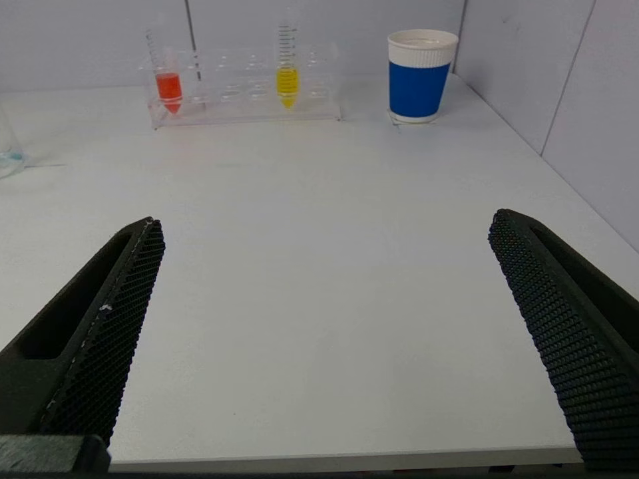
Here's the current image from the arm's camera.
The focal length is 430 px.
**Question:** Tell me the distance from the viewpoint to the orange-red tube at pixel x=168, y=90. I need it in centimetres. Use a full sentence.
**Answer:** From the lens, the orange-red tube at pixel x=168, y=90 is about 51.5 centimetres away.

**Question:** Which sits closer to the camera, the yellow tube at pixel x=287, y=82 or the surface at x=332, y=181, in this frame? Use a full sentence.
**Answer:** In the comparison between the yellow tube at pixel x=287, y=82 and the surface at x=332, y=181, the closer to the camera is the surface at x=332, y=181.

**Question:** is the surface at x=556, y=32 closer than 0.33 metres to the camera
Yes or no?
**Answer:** No.

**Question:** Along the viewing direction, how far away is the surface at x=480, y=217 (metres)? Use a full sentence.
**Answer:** Along the camera's viewing axis, the surface at x=480, y=217 is 0.376 metres out.

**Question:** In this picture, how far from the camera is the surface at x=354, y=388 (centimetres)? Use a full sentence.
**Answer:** The surface at x=354, y=388 has a depth from the camera of 24.4 centimetres.

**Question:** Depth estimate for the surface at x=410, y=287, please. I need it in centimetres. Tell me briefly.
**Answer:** The depth of the surface at x=410, y=287 is 30.9 centimetres.

